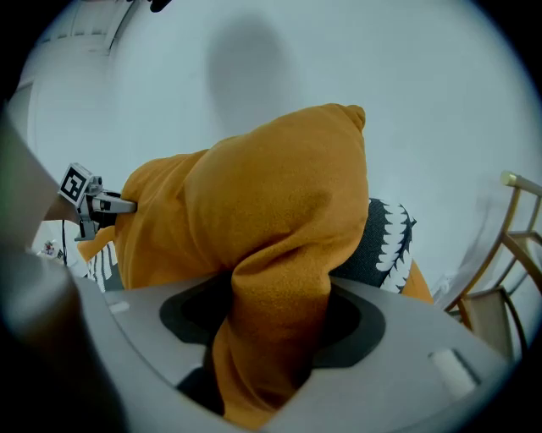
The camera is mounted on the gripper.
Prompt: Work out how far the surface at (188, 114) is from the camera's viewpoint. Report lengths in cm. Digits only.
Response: 27.5

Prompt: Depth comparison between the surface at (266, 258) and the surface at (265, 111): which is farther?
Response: surface at (265, 111)

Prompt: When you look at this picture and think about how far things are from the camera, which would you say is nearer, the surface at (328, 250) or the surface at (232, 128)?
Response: surface at (328, 250)

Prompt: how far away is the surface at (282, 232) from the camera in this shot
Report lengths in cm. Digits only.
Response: 6.7

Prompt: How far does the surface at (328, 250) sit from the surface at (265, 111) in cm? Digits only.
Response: 26.9

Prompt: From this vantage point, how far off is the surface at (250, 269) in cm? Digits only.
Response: 6.7

